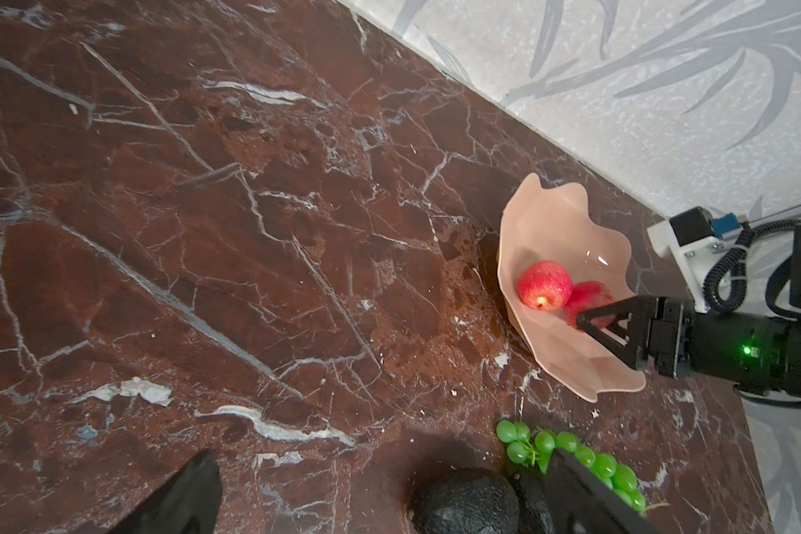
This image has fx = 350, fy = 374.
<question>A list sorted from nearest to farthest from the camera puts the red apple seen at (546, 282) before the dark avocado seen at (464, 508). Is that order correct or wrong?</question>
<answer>wrong</answer>
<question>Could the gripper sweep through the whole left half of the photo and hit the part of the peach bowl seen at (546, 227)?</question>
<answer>no</answer>
